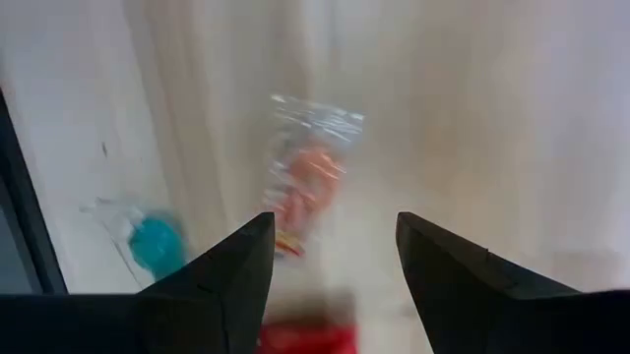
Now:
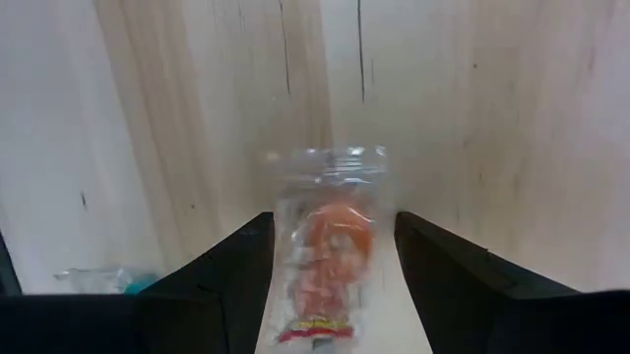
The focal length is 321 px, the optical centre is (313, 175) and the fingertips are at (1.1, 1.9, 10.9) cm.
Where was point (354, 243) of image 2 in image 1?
[323, 182]
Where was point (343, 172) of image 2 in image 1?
[325, 125]
